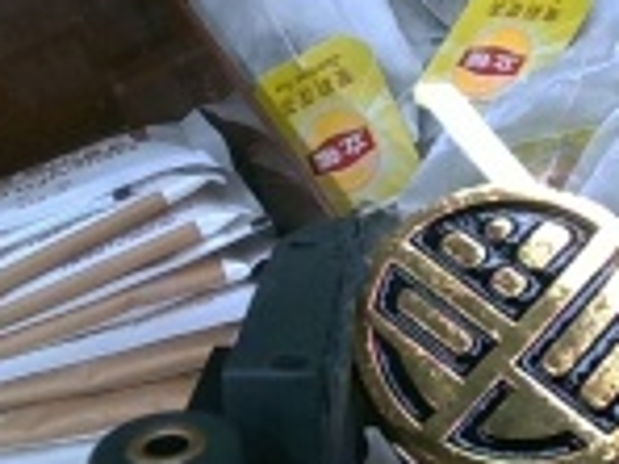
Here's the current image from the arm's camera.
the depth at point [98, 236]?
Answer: around 161 mm
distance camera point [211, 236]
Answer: around 158 mm
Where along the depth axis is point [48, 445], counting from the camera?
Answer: around 132 mm
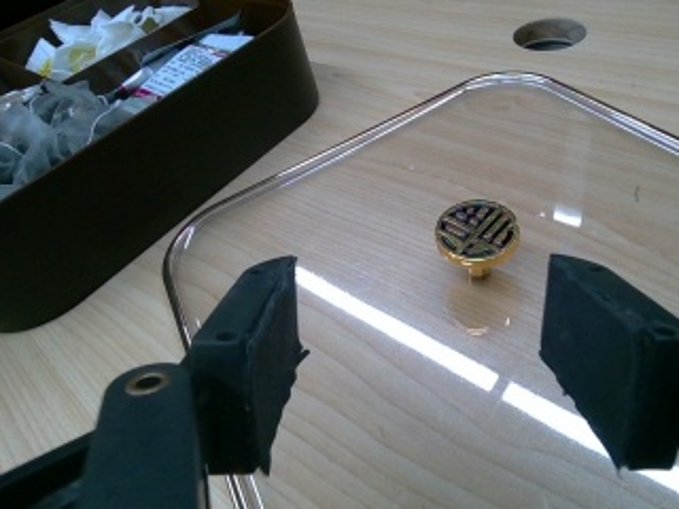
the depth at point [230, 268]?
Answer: around 240 mm
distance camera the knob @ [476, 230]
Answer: around 177 mm
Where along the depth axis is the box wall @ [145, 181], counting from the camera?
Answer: around 249 mm
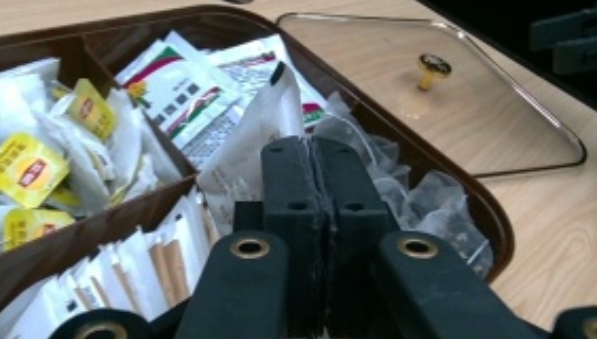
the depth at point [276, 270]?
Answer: around 71 mm
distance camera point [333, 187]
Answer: around 94 mm
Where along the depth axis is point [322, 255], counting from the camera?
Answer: around 88 mm
